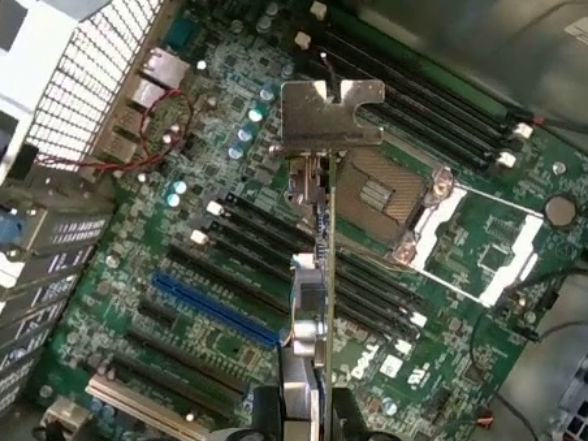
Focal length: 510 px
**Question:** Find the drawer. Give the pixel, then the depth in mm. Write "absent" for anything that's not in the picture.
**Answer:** absent

**Question:** What distance separates the CPU socket from the camera in mm? A rough figure will do. Write "absent" for anything that's not in the picture.
**Answer:** 337 millimetres

